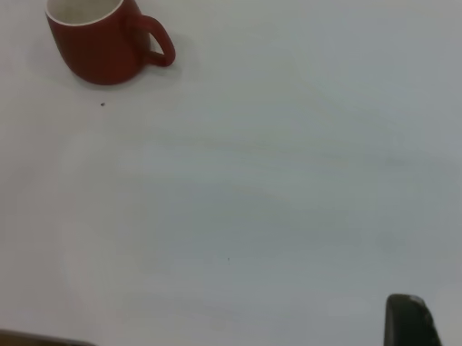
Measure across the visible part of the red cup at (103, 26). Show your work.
Actual size ≈ 8.9 cm
Edge pixels: (56, 43), (140, 13)
Size in the image = sqrt((140 - 56)^2 + (43 - 13)^2) = 89 px
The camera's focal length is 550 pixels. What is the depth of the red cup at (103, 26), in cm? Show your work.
Depth = focal length * actual size / size in the image = 550 * 8.9 / 89 = 55.0 cm
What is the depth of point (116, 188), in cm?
54.3
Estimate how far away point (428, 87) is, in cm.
58.9
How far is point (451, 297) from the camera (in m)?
0.477
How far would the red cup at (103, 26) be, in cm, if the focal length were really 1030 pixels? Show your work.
Depth = focal length * actual size / size in the image = 1030 * 8.9 / 89 = 103.0 cm
